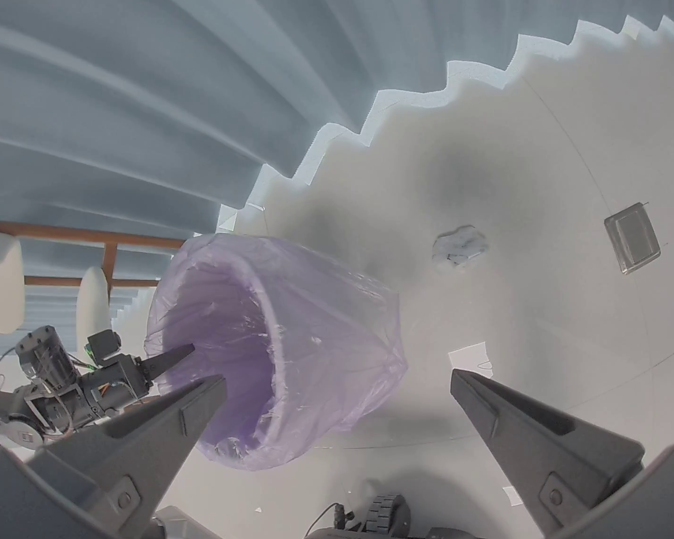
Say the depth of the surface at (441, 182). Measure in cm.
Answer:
48.4 centimeters
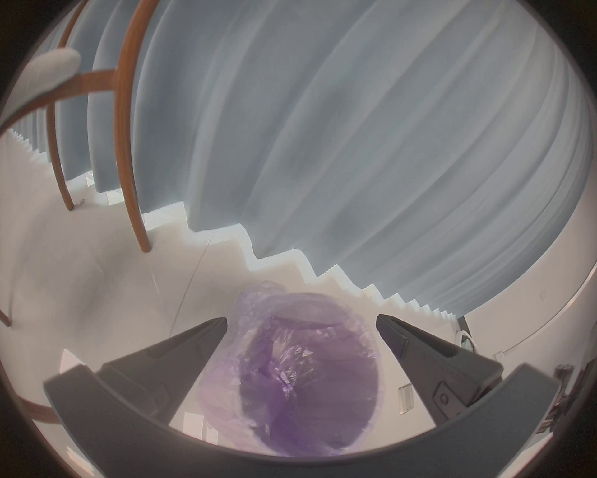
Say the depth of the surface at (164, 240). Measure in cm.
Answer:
37.6 centimeters
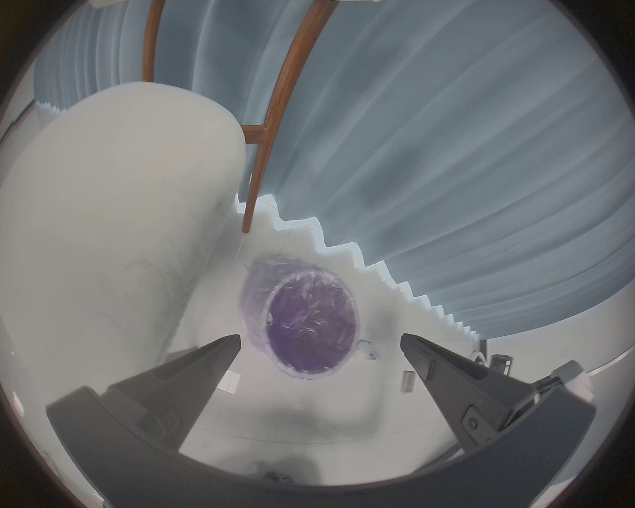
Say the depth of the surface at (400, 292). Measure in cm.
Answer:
91.2 centimeters
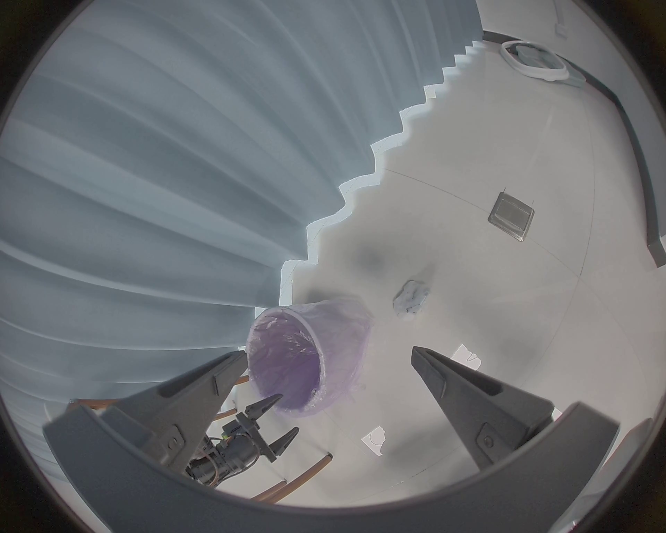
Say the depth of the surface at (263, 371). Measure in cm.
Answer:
36.6 centimeters
